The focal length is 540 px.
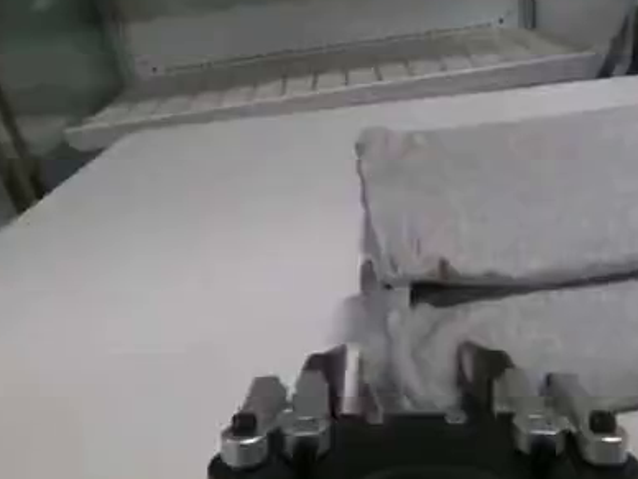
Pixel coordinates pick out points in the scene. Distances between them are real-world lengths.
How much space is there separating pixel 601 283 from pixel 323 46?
108.8 centimetres

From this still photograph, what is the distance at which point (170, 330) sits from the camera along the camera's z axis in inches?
11.16

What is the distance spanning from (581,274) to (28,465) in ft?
0.83

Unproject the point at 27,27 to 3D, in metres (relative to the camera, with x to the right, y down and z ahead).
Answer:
(-0.467, -0.343, 0.917)

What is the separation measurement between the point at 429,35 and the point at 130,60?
0.67 metres

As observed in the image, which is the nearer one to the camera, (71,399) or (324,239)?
(71,399)

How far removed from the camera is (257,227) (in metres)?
0.37

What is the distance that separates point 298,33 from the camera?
1218mm

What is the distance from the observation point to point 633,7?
0.76 metres

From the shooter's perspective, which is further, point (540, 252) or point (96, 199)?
point (96, 199)

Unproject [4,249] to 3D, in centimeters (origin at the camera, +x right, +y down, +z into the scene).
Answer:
(-21.9, 0.7, 40.3)

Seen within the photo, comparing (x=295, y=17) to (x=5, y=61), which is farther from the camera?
(x=295, y=17)

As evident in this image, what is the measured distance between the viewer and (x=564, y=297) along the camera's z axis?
246 millimetres

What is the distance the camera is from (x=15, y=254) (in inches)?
15.42

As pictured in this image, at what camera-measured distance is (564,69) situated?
34.70 inches

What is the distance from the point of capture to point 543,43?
102.1 centimetres

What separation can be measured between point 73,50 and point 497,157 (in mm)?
937

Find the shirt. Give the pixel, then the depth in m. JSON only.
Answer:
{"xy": [617, 203], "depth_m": 0.312}
